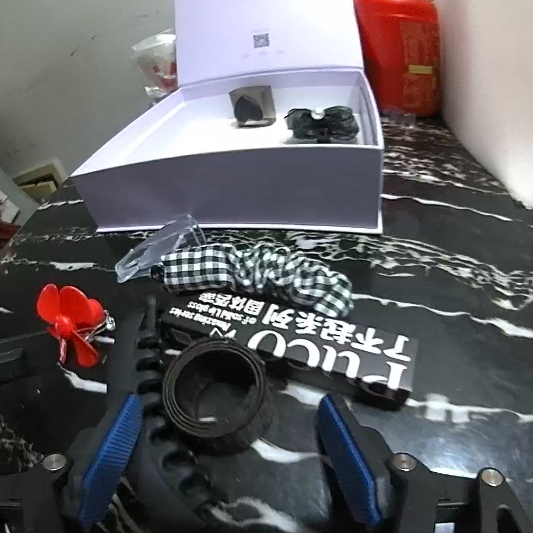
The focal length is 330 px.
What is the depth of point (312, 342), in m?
0.130
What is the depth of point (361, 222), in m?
0.184
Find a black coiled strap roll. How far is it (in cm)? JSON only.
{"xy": [216, 376], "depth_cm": 14.6}
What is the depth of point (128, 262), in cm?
19.8
